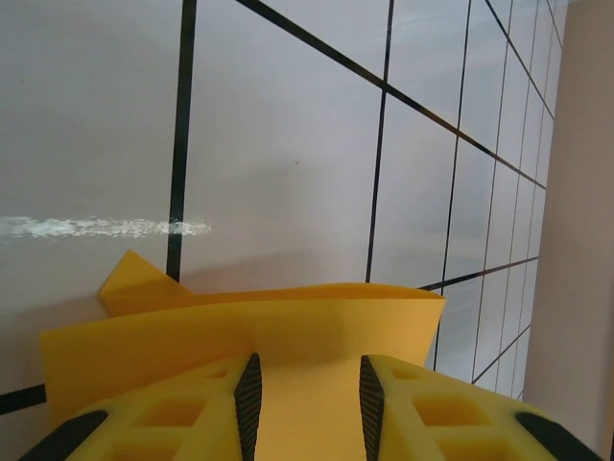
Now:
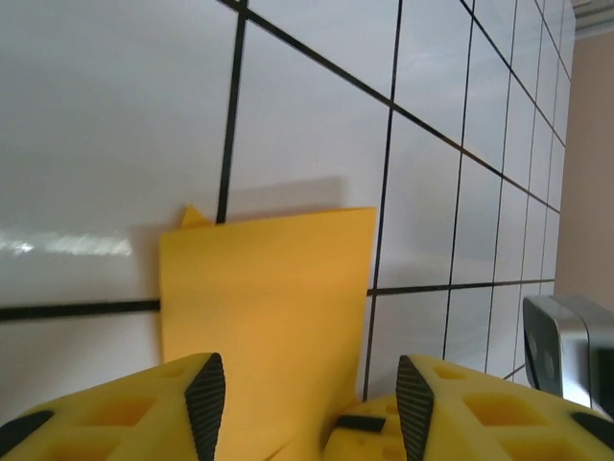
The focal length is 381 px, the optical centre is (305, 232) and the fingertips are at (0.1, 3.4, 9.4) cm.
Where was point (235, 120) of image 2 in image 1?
[188, 126]
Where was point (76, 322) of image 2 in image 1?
out of view
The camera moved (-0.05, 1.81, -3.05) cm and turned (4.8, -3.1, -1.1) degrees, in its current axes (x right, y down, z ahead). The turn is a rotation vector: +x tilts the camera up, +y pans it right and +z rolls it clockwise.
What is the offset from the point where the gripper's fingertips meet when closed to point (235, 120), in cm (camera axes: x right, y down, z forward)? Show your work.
In image 1: (188, 126)
Lens distortion: small
With the camera's turn undone = (188, 126) rotated by (-4.8, 3.1, 1.1) degrees = (214, 159)
Parallax in y = 159 - 120 = 39 px
Pixels from centre = 159 - 232 = -73 px
Depth = (focal length · move down - pixels from centre · move ahead) / parallax = (381 · 1.81 - (-73) · (-3.05)) / 39 = (689.61 - 222.65) / 39 = 466.96 / 39 = 12.0 cm
Right of the camera = (x - centre x) · depth / focal length = (235 - 305) · 12.0 / 381 = -2.2 cm
Down from the camera = (y - centre y) · depth / focal length = (120 - 232) · 12.0 / 381 = -3.5 cm
Offset = (right, down, depth) - fingertips = (-2.2, -3.5, 12.0) - (0.1, 3.4, 9.4) = (-2.3, -6.9, 2.6) cm
Between the fingers? no
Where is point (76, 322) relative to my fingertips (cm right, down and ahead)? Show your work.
In image 1: out of view, so can't triangulate
Estimated depth ≈ 9.7 cm
Right of the camera = (x - centre x) · depth / focal length = (76 - 305) · 9.7 / 381 = -5.8 cm
Down from the camera = (y - centre y) · depth / focal length = (322 - 232) · 9.7 / 381 = 2.3 cm
Offset = (right, down, depth) - fingertips = (-5.8, 2.3, 9.7) - (0.1, 3.4, 9.4) = (-5.9, -1.1, 0.3) cm
Between the fingers? no
